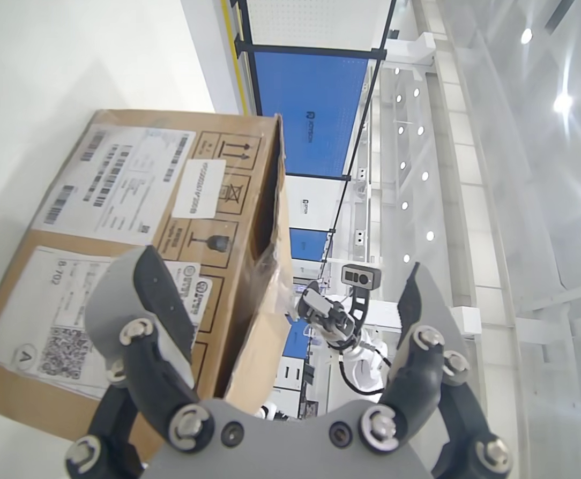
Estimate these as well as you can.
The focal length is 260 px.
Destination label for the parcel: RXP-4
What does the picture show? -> A robot gripper's view of a labelled cardboard box on a white surface, with blue panels, another robot and a bright ceiling in the background, all seen sideways.
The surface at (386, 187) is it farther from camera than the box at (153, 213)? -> Yes
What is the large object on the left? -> A cardboard box
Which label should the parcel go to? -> The parcel should go to RXP-4.
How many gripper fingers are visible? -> Two
